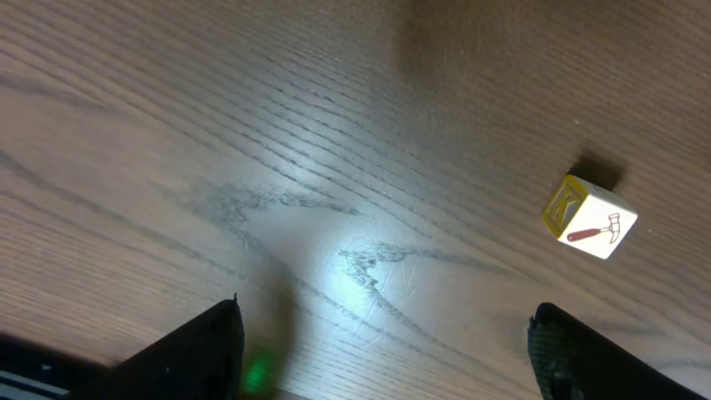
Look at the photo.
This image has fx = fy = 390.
Can you tell me the distance from the gripper's fingers to the white-faced block seen at (590, 218)? [cm] Just the number.
Answer:
14.8
